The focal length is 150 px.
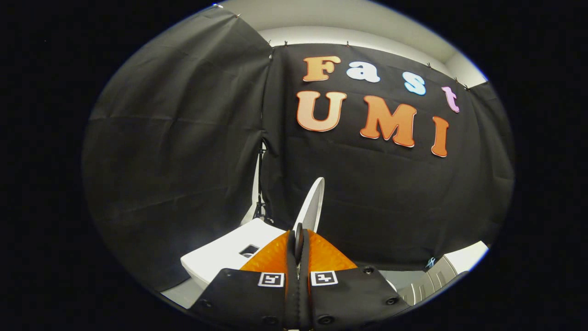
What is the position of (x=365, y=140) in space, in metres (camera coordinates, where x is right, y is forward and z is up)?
(0.445, 0.907, 0.234)

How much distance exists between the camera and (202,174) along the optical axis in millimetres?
712

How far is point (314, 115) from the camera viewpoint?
1021 mm

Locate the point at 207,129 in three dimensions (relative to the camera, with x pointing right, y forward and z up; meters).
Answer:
(-0.499, 0.689, 0.264)

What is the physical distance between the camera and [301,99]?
3.406 ft

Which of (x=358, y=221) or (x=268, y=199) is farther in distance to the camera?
(x=268, y=199)

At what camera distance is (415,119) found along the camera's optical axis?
0.746 m

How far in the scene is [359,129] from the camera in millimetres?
910

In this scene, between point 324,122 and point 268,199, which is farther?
point 268,199

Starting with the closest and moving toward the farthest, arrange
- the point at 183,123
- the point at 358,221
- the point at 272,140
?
the point at 183,123 → the point at 358,221 → the point at 272,140

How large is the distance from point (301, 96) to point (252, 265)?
1209 millimetres

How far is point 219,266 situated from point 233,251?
0.251 ft

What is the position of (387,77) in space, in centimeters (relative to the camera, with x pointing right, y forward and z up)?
(67.1, 76.4, 81.1)

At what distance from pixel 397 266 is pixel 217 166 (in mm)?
1771

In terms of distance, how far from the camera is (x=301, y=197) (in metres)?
1.182

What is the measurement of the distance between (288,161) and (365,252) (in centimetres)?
110.5

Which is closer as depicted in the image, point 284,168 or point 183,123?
point 183,123

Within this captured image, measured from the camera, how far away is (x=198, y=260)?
24.0 centimetres

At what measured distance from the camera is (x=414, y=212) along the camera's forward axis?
0.831 meters

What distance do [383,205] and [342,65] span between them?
1274 millimetres

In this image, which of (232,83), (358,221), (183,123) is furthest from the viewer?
(358,221)

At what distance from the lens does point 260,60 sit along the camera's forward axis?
930 millimetres

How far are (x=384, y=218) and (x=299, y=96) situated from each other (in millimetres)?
1239
